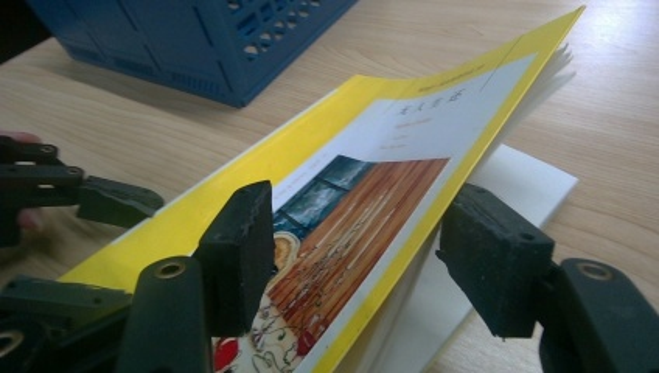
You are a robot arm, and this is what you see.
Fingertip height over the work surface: 58 millimetres
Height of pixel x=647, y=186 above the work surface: 0 millimetres
